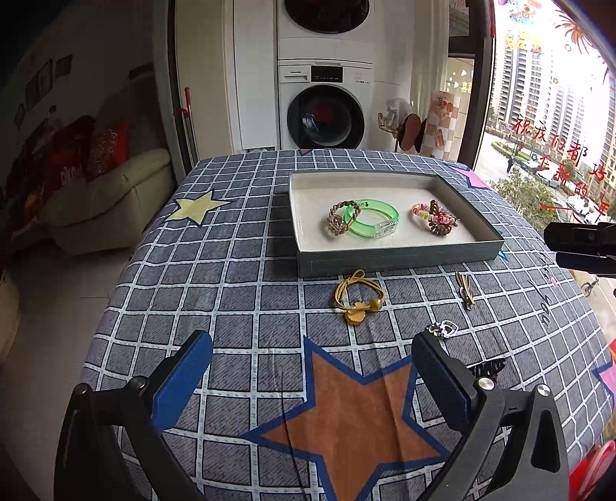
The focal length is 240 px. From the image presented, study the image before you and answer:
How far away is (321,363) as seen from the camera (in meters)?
0.184

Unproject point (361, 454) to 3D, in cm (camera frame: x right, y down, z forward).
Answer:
(3.7, 13.7, 12.8)

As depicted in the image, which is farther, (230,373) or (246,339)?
(246,339)

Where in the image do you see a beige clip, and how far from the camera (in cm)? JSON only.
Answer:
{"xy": [465, 289], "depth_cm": 23.5}

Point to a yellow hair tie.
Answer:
[357, 298]

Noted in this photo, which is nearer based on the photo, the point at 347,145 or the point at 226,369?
the point at 226,369

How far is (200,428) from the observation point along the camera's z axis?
137 millimetres

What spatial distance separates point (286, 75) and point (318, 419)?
156.5 centimetres

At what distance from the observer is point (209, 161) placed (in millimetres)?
532

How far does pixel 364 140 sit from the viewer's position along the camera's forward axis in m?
1.415

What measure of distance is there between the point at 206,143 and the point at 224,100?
245mm

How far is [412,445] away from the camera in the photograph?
12.8 cm

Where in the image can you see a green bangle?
(373, 219)

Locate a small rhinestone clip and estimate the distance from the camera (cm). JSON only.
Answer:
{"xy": [442, 329], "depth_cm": 19.7}

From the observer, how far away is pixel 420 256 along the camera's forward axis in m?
0.248

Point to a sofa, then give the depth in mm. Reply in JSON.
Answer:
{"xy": [112, 200], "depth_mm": 784}

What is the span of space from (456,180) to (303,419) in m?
0.577

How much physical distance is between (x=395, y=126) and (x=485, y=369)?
1.485m

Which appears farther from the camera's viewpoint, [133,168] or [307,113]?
[307,113]

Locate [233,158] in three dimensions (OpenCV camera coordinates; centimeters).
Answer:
(-19.3, -26.3, 53.5)

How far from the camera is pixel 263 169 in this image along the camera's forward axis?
0.476 m

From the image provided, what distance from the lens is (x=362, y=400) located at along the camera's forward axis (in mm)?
160

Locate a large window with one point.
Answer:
(546, 115)
